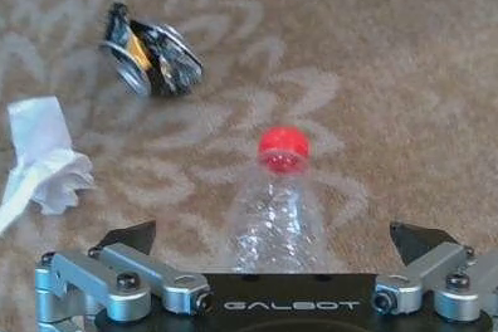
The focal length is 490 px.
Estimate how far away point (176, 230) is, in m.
0.318
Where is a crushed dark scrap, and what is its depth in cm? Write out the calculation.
Pixel: (152, 55)
Edge pixels: (104, 36), (198, 82)
Apparent size = sqrt((198 - 104)**2 + (82 - 36)**2) = 105 px
True size ~ 7.2 cm
Depth = focal length * true size / apparent size = 490 * 7.2 / 105 = 33.6 cm
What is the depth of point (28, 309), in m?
0.288
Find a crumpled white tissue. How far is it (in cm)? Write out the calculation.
Pixel: (40, 166)
Edge pixels: (15, 166), (92, 179)
Apparent size = sqrt((92 - 15)**2 + (179 - 166)**2) = 78 px
True size ~ 4.9 cm
Depth = focal length * true size / apparent size = 490 * 4.9 / 78 = 30.8 cm
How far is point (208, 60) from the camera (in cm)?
39.8
